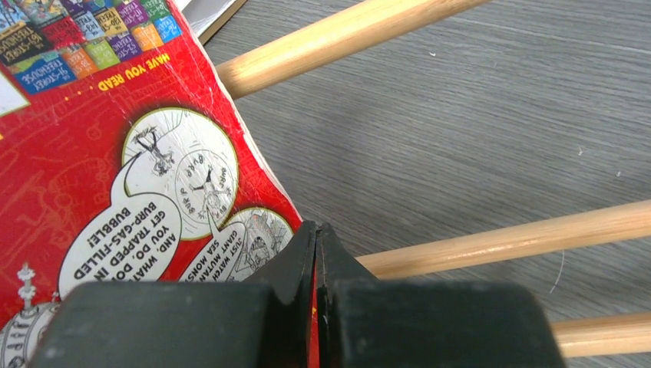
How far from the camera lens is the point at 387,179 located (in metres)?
0.23

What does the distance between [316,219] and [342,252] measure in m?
0.14

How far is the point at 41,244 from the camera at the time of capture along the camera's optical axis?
0.273ft

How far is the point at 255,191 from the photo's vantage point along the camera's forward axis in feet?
0.44

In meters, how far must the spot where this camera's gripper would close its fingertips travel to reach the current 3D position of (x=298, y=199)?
0.10

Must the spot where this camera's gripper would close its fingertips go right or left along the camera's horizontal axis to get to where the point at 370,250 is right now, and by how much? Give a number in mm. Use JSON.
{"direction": "right", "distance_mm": 36}

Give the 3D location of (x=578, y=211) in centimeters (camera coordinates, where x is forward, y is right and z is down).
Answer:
(18.5, 14.5, 1.3)

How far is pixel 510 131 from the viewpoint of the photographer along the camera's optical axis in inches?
8.06

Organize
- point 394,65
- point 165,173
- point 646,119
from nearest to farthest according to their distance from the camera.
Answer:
point 165,173 → point 646,119 → point 394,65

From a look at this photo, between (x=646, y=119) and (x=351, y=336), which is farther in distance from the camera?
(x=646, y=119)

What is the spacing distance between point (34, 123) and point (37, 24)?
0.03 meters

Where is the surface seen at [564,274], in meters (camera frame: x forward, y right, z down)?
(0.182, 0.135, 0.048)

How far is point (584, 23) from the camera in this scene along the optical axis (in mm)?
200

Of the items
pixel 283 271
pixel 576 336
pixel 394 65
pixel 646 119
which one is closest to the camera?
pixel 283 271

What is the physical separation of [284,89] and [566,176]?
204 mm

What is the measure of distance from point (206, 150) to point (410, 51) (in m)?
0.18

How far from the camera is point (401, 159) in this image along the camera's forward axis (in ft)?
0.74

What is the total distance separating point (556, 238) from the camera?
15.0cm

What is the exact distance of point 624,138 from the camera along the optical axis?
0.18 meters

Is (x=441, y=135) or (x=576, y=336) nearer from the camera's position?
(x=576, y=336)

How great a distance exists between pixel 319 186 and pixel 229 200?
12.4 centimetres

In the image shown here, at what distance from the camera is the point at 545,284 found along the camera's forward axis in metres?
0.18

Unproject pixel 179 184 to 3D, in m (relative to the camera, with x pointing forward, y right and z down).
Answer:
(0.112, -0.048, -0.001)

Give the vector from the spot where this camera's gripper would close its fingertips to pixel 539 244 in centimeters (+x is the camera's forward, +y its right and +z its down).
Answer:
(0.3, 10.4, 0.8)

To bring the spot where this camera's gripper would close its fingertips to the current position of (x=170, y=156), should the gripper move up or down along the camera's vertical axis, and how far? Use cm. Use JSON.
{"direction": "up", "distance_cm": 2.9}

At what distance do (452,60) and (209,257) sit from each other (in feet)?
0.66

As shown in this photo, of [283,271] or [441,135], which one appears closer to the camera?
[283,271]
